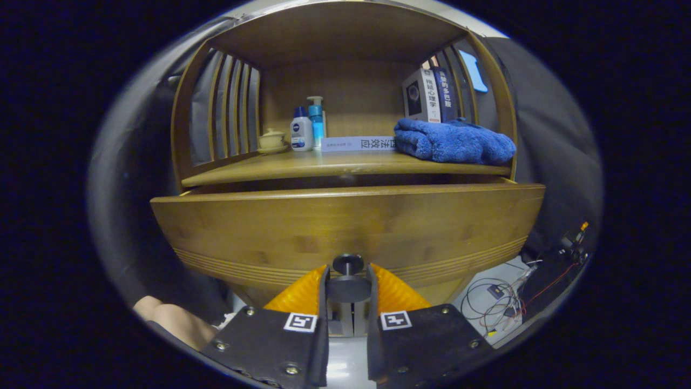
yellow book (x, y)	not in the image
distance camera to the flat-lying book	0.356 m
farther of the surface at column 266, row 150 and the folded blue towel	the surface at column 266, row 150
depth of the surface at column 209, row 207	0.130 m
